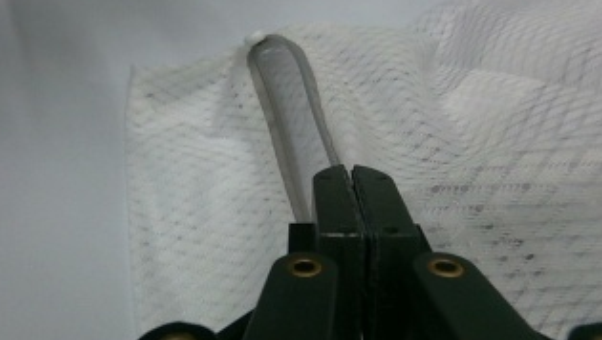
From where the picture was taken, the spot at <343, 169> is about 11.7 centimeters away.
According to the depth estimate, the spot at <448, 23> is 25.0 centimeters from the camera.
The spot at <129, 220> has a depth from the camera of 17.3 centimeters.
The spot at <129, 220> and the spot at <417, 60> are 16.7 centimeters apart.
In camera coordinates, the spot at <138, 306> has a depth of 15.4 centimeters.
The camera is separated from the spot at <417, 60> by 22.7 centimeters.
